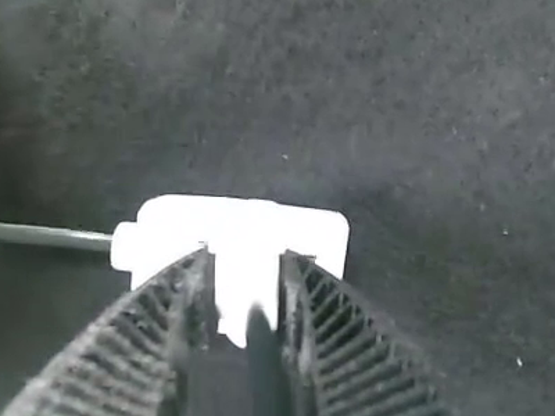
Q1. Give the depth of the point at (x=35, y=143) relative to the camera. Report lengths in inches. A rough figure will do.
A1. The point at (x=35, y=143) sits about 6 in away.

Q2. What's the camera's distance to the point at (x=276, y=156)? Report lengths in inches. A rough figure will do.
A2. The point at (x=276, y=156) sits about 6 in away.

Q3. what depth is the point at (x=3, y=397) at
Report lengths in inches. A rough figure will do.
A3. Roughly 7 in.

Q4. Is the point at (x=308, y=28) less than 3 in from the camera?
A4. nope

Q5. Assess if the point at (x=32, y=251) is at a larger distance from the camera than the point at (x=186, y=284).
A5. yep

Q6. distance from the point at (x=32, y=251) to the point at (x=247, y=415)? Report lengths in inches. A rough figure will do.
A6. Looks like 3 in.

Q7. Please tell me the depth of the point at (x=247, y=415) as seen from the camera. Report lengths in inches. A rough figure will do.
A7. I'd estimate 7 in.

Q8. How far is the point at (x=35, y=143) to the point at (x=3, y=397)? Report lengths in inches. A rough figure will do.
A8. It comes to 3 in.

